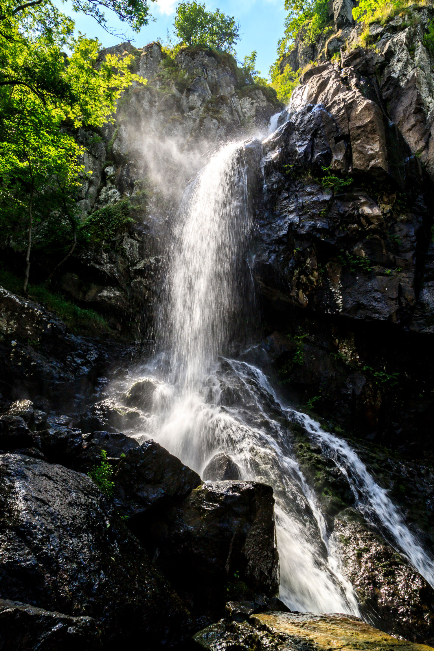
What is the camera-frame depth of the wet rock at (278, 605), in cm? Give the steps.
Opposite edges: (266, 609), (291, 610)
Real size parallel to the image plane: about 30.9 cm
Apparent size = sqrt((291 - 266)^2 + (610 - 609)^2) = 25 px
Focal length: about 280 px
Distance = focal length * real size / apparent size = 280 * 30.9 / 25 = 346.1 cm
